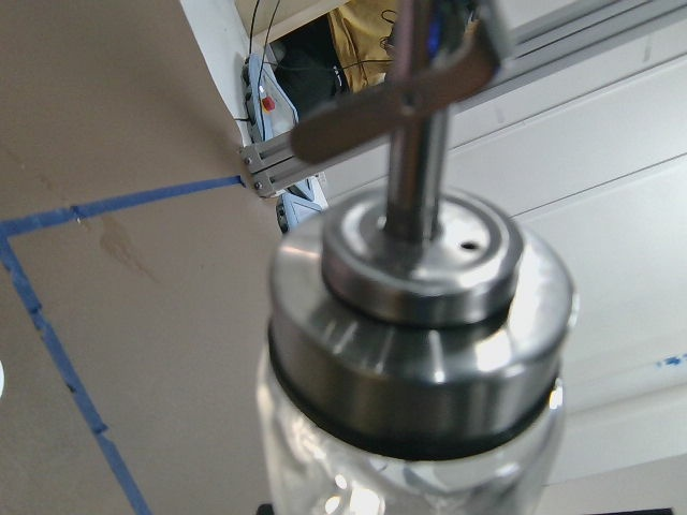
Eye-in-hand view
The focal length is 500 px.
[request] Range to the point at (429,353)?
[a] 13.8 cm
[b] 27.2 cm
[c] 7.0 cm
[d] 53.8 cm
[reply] [a]
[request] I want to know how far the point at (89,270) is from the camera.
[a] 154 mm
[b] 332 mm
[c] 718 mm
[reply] [b]
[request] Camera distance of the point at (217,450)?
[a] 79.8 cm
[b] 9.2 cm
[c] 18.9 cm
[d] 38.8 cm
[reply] [d]
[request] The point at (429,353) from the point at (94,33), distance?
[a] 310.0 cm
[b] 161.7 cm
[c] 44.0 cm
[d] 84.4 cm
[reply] [c]
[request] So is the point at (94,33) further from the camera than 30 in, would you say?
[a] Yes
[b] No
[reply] [b]
